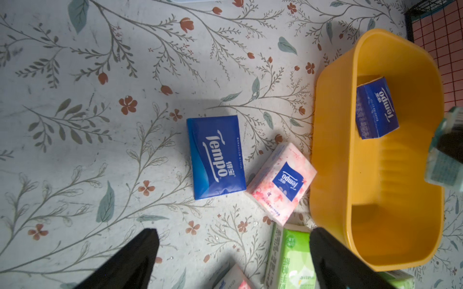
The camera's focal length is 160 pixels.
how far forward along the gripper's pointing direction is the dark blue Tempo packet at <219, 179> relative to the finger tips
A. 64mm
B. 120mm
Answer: A. 64mm
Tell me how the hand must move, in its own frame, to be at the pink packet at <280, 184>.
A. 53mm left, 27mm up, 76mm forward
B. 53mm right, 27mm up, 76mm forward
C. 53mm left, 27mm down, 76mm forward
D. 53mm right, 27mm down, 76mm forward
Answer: D. 53mm right, 27mm down, 76mm forward
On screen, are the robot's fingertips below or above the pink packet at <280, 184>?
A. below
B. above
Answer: A. below
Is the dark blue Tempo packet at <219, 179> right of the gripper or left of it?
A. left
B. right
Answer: A. left
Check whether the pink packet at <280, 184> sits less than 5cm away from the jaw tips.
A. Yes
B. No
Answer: B. No
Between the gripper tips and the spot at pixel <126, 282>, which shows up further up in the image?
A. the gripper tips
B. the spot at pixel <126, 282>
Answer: A. the gripper tips
